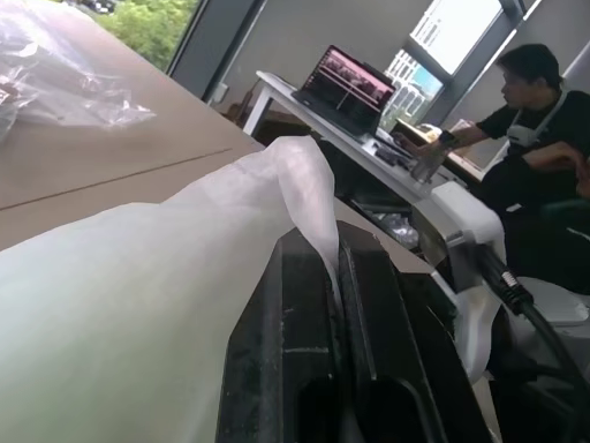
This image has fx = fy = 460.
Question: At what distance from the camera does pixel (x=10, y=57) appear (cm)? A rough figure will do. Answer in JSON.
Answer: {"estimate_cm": 36}

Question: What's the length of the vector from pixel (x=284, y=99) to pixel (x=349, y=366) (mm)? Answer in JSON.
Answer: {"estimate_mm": 1247}

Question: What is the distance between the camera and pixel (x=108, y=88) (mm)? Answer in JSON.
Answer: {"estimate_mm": 447}

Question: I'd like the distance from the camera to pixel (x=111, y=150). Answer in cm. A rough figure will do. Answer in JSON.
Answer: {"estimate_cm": 40}

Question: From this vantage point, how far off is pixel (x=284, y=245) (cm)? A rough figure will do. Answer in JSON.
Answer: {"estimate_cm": 8}

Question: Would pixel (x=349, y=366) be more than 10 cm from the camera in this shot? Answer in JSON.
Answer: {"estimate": false}

